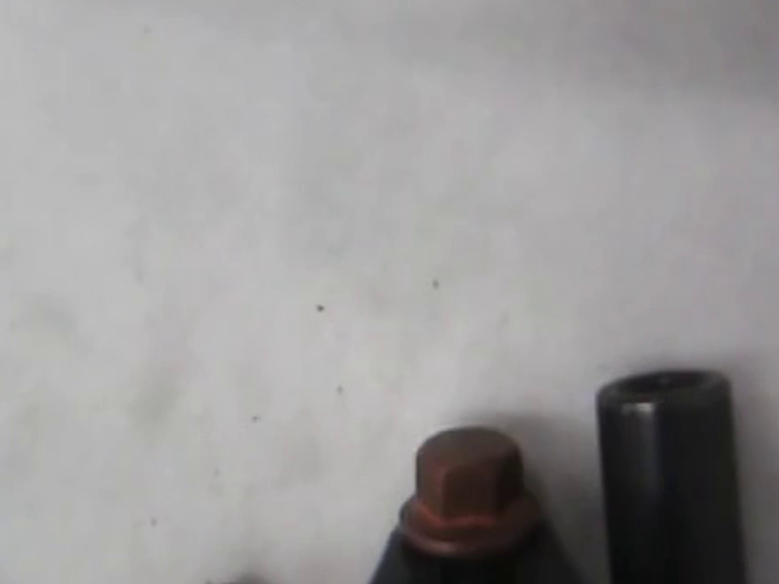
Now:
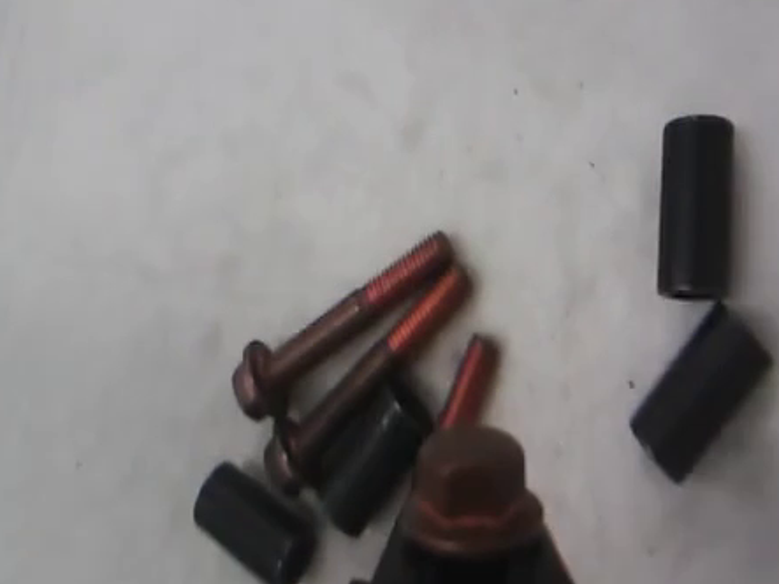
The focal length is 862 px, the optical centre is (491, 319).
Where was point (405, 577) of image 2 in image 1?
on the gripper
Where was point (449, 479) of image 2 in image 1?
moved
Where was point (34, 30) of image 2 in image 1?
out of view
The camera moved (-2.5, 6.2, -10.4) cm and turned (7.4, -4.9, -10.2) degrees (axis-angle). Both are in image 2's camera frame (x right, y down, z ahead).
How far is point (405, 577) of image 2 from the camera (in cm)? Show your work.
Same point in image 1: it moves with the camera, so can't triangulate
Depth ≈ 10.0 cm
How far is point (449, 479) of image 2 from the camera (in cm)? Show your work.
Same point in image 1: it moved, so can't triangulate
Depth ≈ 10.8 cm
